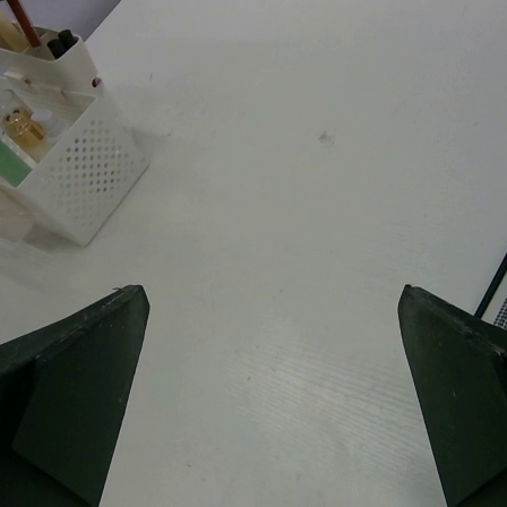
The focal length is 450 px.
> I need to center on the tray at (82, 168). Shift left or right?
left
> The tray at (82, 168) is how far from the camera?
17.0 inches
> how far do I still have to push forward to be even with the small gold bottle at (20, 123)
11.6 inches
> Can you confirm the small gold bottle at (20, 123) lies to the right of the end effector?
nope
